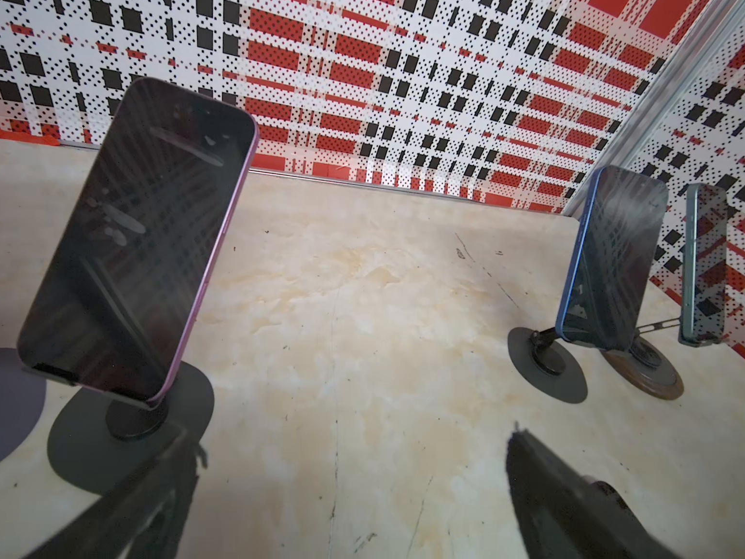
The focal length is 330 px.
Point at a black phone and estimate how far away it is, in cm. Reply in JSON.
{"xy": [707, 200], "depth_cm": 32.6}
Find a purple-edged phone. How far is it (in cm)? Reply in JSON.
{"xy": [117, 300], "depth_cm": 15.8}
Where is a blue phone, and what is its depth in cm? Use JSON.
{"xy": [626, 198], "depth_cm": 28.4}
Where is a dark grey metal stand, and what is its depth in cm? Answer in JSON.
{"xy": [92, 459], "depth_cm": 18.4}
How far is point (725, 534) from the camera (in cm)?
25.4
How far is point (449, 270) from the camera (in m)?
0.421
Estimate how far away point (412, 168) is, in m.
0.614
